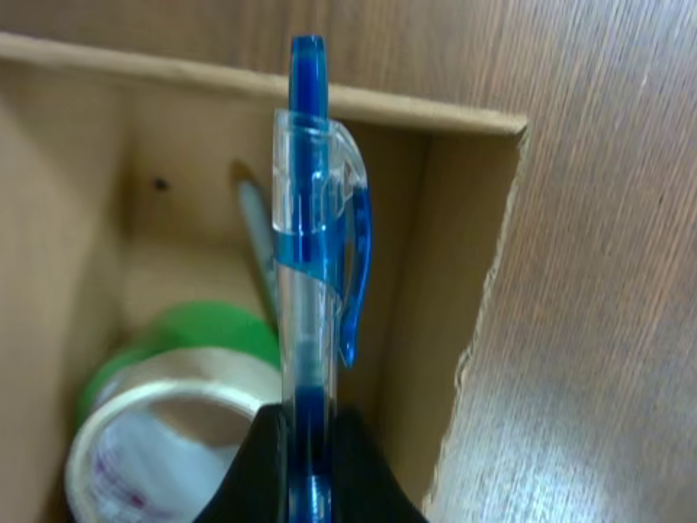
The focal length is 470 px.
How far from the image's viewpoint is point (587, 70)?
0.655ft

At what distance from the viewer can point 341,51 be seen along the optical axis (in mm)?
195

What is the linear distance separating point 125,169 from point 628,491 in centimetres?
30.2

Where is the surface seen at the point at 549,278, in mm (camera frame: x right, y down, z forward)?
(93, 8, 225)

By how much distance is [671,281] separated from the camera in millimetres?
227

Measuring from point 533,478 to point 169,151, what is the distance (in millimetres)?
248

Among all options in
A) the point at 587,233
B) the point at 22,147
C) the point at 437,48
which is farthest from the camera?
the point at 587,233

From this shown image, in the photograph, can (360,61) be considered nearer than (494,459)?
Yes

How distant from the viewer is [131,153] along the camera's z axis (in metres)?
0.201

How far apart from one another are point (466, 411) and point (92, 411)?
0.571 ft

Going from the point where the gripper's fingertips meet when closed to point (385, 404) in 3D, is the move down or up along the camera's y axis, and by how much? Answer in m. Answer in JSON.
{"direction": "down", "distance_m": 0.034}

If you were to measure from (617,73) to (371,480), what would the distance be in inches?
8.04

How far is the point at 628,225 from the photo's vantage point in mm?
219

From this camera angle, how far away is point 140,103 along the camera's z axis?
0.195 m

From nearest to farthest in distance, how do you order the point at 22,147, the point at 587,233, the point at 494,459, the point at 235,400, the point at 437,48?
the point at 22,147, the point at 235,400, the point at 437,48, the point at 587,233, the point at 494,459

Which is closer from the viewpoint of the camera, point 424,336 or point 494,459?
point 424,336

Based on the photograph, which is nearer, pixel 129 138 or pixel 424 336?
pixel 424 336

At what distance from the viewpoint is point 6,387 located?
0.137m

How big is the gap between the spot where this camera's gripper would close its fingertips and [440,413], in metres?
0.055

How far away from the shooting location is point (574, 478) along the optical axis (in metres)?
0.257

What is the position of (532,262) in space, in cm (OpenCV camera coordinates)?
(8.4, 0.0, 22.2)

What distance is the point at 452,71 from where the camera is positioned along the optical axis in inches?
7.81

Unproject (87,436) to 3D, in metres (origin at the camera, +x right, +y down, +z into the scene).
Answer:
(-0.092, 0.062, 0.160)

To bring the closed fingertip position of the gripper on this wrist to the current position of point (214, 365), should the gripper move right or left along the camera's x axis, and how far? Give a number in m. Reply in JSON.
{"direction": "left", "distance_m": 0.043}

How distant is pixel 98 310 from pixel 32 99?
0.092 m

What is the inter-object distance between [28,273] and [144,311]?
8.5 centimetres

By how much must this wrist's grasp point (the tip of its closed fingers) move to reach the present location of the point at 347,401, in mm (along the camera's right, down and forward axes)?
(6, 37, 143)
